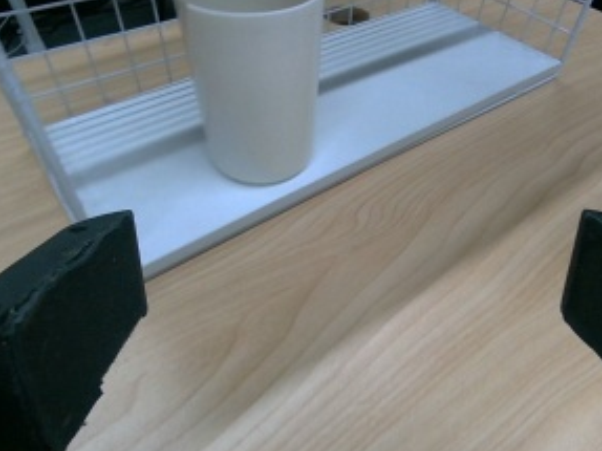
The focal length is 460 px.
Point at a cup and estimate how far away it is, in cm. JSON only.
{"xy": [252, 26], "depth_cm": 19.3}
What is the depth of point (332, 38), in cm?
39.6
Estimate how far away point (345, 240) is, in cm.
26.6
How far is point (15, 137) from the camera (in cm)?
31.8
